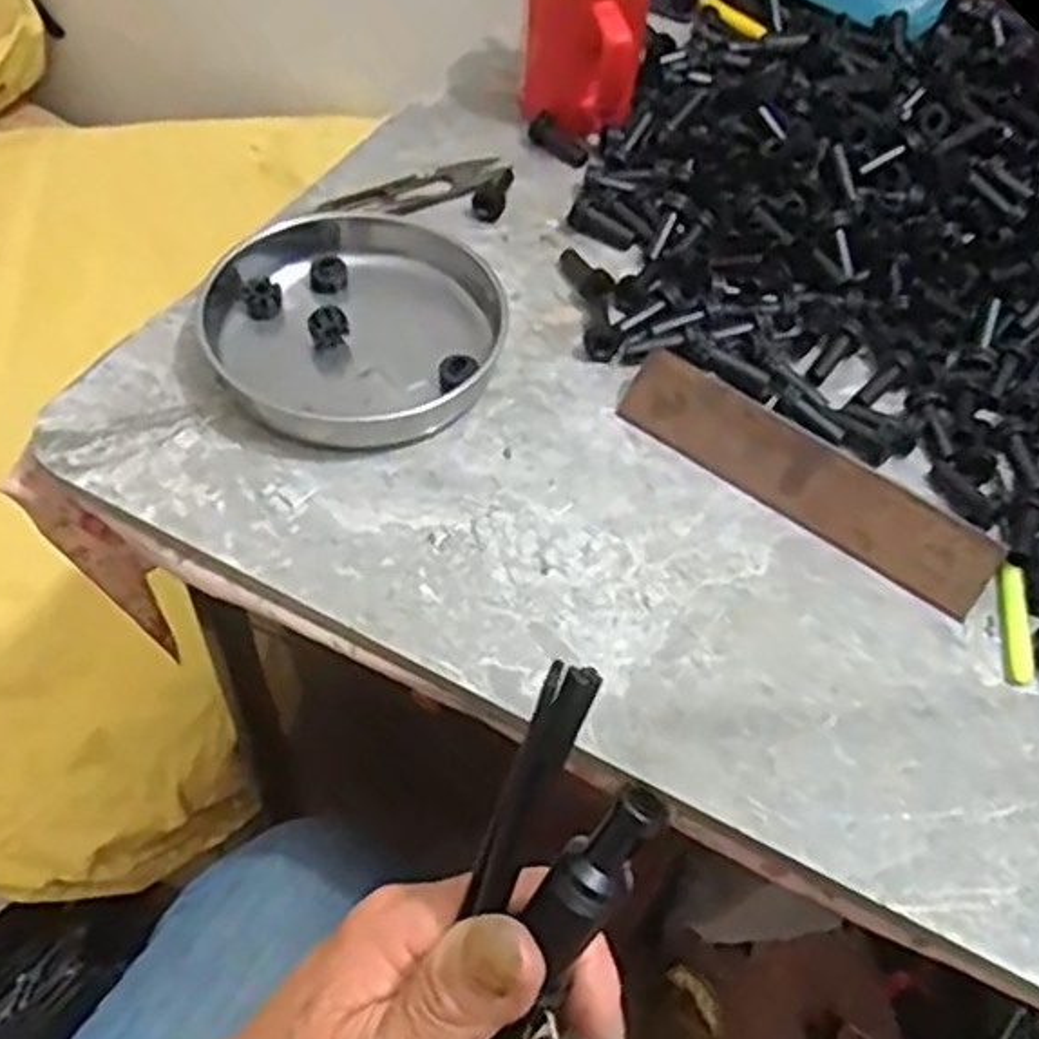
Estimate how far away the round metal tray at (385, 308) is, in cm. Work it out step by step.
Edge pixels: (196, 324), (508, 324)
True size ~ 15.0 cm
Size in pixels = 508 - 196 = 312 px
Focal length ~ 1040 px
Depth = focal length * true size / size in pixels = 1040 * 15.0 / 312 = 50.0 cm
